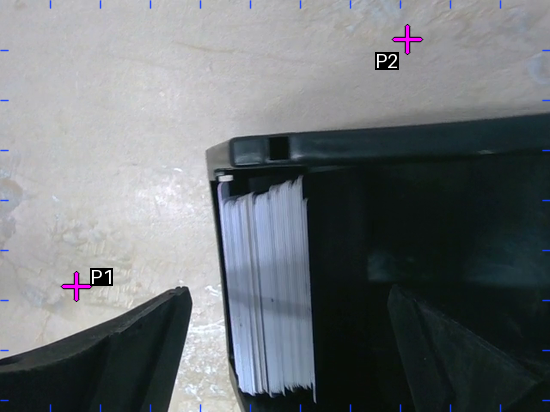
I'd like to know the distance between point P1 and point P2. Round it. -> The 3D distance between point P1 and point P2 comes to 0.26 m.
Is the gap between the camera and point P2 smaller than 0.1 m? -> Nope.
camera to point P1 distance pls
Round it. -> Point P1 sits 0.27 m from the camera.
